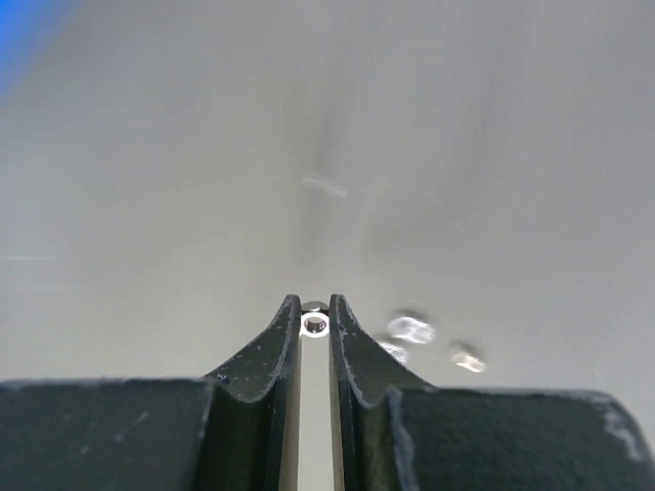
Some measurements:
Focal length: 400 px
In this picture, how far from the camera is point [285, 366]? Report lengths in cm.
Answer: 8.3 cm, roughly.
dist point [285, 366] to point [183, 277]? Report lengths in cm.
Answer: Roughly 14.4 cm.
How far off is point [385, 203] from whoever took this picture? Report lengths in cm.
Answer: It's roughly 19.0 cm from the lens.
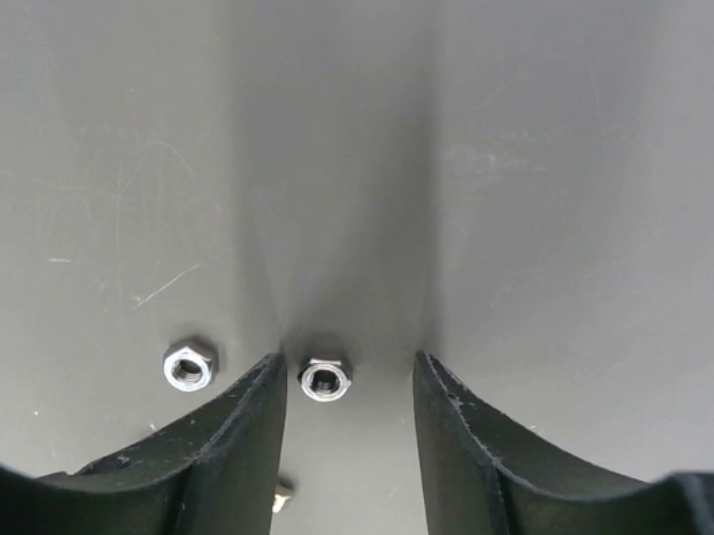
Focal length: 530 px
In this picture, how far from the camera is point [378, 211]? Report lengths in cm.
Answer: 13.3 cm, roughly.
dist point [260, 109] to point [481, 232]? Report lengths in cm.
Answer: Roughly 6.1 cm.
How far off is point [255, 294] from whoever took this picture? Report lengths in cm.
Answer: It's roughly 14.2 cm from the lens.
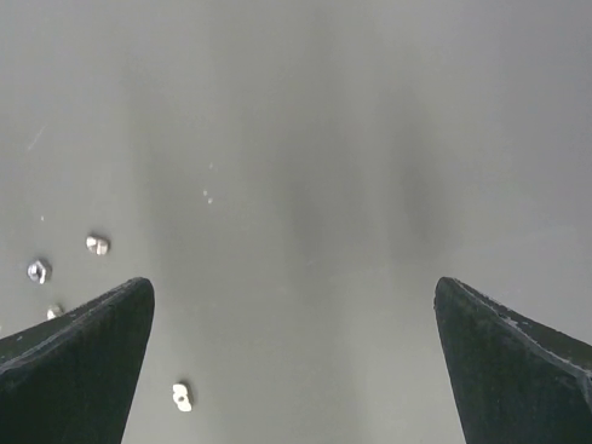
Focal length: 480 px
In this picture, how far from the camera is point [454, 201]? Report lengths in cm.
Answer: 22.8 cm, roughly.
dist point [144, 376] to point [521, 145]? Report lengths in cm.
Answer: Roughly 24.1 cm.
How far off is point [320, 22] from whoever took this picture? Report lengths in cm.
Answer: It's roughly 23.7 cm from the lens.
